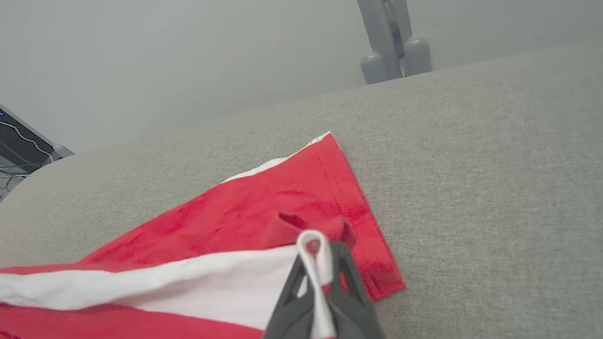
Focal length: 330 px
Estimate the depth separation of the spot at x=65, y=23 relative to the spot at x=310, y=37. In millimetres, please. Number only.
94
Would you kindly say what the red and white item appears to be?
It appears to be a piece of fabric, such as a cloth or garment.
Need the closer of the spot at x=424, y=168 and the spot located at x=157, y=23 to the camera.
spot at x=424, y=168
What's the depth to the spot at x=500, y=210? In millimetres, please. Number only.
170
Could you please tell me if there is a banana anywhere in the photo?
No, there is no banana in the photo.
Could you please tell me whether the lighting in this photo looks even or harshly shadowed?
The lighting looks soft and fairly even, without harsh shadows.
